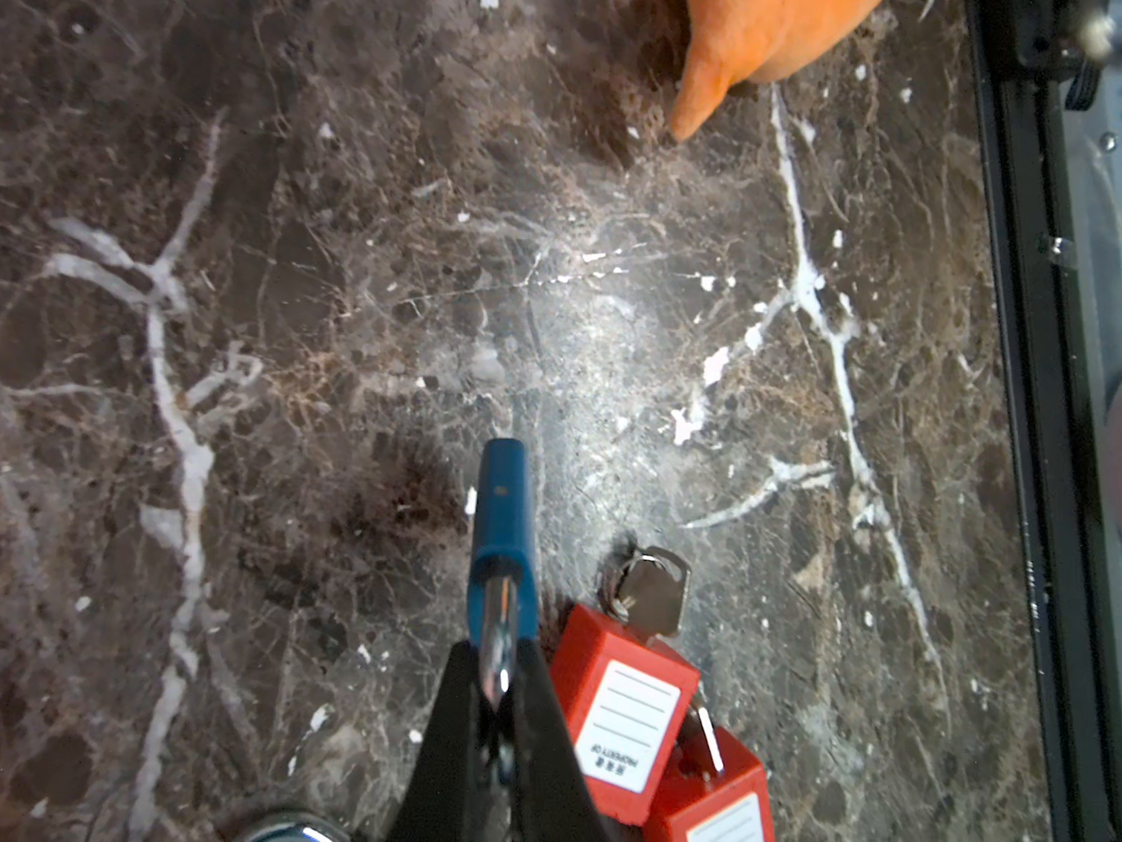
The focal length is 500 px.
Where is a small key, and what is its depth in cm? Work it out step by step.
Position in the image: (652, 580)
Opposite edges: (614, 582), (684, 598)
Span in pixels = √((684 − 614)² + (598 − 582)²) = 72 px
Physical span ≈ 2.2 cm
Depth = focal length × physical span ÷ span in pixels = 500 × 2.2 ÷ 72 = 15.3 cm
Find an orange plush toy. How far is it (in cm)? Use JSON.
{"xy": [775, 4], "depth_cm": 13.4}
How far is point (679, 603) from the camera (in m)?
0.16
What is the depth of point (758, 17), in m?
0.13
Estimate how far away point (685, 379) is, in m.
0.18
